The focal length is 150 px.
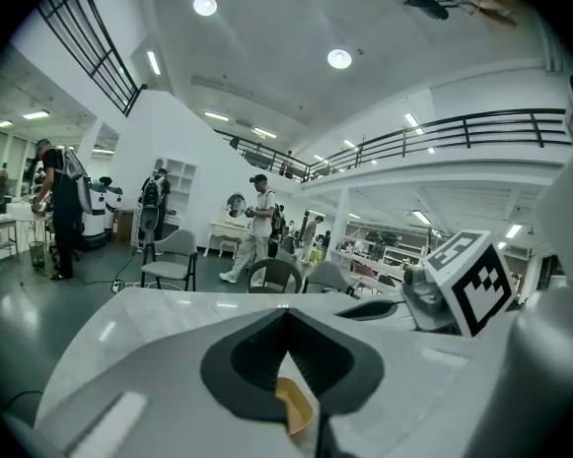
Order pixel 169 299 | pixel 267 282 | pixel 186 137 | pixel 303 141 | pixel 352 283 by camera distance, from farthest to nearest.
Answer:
pixel 303 141 → pixel 186 137 → pixel 352 283 → pixel 267 282 → pixel 169 299

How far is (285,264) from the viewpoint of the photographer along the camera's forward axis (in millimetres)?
1571

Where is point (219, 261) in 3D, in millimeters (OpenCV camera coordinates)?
(-1353, 651, 2813)

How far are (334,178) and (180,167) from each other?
362.8 centimetres

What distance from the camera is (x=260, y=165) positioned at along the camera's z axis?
16.454 feet

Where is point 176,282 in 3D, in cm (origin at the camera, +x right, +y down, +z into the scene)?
(-146.4, 69.4, 163.7)

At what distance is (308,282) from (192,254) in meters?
1.115

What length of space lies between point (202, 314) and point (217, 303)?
3.41 inches

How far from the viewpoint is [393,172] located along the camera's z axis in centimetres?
238.6

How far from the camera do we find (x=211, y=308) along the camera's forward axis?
17.67 inches

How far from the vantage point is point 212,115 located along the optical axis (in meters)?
5.614

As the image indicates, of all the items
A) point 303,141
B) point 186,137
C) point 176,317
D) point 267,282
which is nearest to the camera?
point 176,317

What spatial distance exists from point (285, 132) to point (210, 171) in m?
5.231

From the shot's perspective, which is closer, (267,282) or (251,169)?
(267,282)

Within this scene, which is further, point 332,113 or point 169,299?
point 332,113

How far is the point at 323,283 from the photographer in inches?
57.46

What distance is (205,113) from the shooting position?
5445 millimetres

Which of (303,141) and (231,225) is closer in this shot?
(231,225)

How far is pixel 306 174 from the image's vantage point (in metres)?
5.505

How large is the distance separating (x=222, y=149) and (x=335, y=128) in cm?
394.5

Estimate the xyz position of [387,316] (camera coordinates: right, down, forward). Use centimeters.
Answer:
(9.4, 8.1, 11.1)

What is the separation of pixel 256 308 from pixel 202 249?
10.260 ft

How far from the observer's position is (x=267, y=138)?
713.0 centimetres
